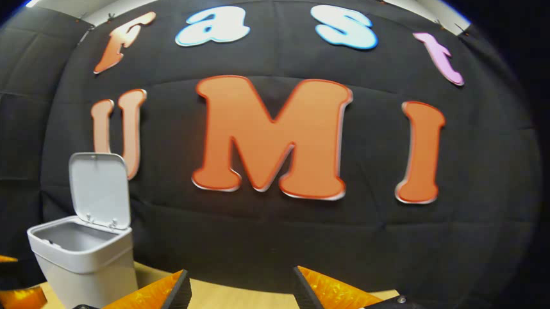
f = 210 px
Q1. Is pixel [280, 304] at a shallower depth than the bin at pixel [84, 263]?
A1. nope

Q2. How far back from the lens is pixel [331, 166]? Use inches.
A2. ~17 in

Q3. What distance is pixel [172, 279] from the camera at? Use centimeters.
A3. ~10 cm

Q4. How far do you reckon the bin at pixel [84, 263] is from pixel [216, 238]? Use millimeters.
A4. ~330 mm

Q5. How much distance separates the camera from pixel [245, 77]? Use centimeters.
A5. ~45 cm

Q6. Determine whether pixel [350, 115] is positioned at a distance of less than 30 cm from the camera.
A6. nope

